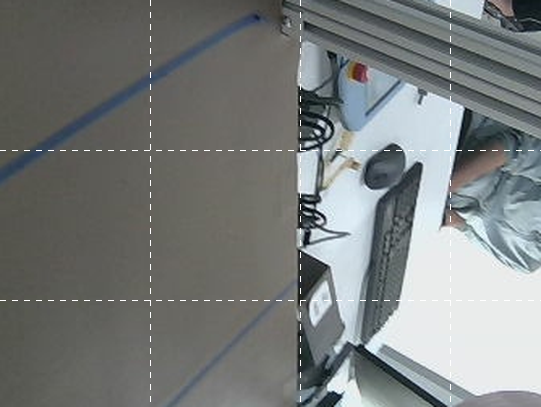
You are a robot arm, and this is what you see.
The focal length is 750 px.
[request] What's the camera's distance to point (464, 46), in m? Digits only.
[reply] 0.538
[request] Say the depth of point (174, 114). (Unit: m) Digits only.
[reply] 0.594
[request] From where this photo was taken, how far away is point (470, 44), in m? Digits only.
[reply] 0.534
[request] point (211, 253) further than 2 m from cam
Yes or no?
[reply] no
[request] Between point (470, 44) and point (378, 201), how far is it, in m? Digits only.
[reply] 0.805
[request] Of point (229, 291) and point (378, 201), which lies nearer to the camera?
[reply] point (229, 291)
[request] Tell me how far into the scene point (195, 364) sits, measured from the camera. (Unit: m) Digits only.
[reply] 0.809
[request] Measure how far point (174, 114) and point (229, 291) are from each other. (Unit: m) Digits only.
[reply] 0.260
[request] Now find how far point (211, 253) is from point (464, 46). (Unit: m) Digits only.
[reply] 0.320
